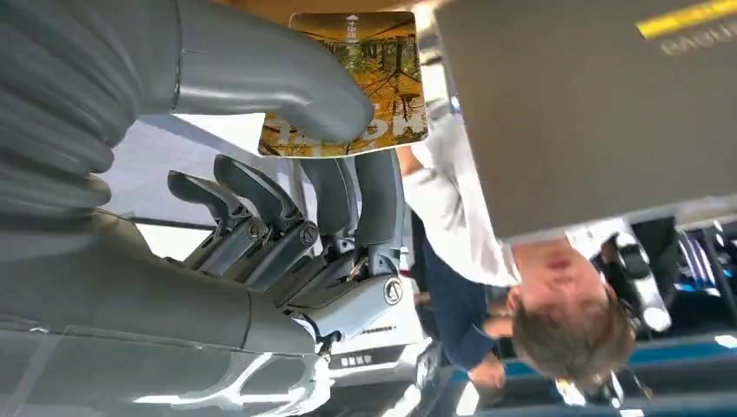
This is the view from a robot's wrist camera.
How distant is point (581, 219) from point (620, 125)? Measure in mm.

Approximately 75 millimetres.

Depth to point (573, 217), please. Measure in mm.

Approximately 246 millimetres.

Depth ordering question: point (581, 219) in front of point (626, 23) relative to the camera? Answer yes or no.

Yes.

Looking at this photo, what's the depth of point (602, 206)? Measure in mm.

Approximately 243 millimetres.

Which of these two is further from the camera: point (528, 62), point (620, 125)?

Point (528, 62).

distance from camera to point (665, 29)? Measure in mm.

Approximately 271 millimetres.

